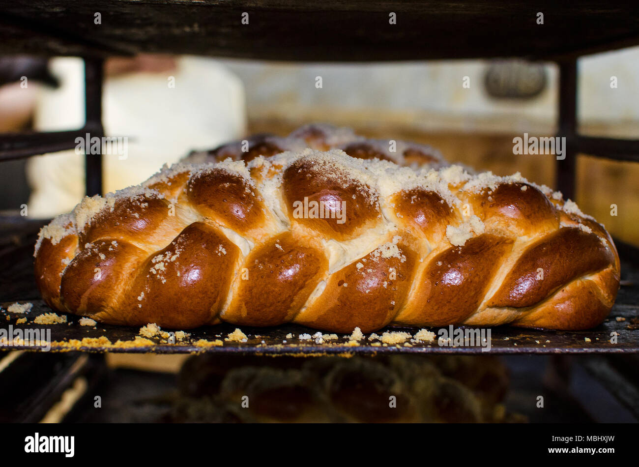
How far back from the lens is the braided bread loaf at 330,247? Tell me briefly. The depth is 45.7 cm.
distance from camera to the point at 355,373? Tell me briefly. 61.2 cm or so.
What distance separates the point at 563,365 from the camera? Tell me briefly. I'd say 65.7 cm.
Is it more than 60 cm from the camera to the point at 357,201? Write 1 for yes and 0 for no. 0
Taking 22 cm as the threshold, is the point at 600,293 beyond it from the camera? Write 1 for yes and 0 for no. 1
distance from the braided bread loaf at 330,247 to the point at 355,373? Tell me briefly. That's roughly 18.8 cm.
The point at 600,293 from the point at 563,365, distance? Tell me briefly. About 20.9 cm, straight-line.
